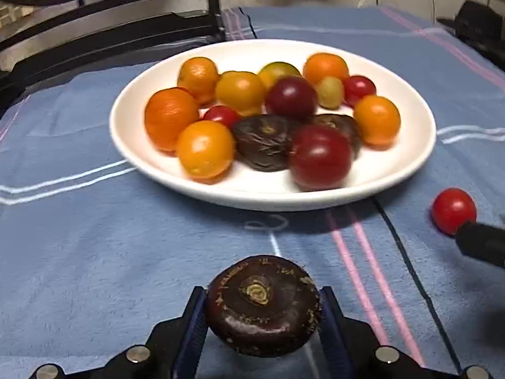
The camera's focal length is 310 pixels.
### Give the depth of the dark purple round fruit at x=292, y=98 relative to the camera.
Around 8 in.

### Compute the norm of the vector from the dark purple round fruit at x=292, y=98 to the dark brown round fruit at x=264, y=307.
Around 6 in.

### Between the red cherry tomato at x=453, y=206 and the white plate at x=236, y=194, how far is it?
Around 5 in.

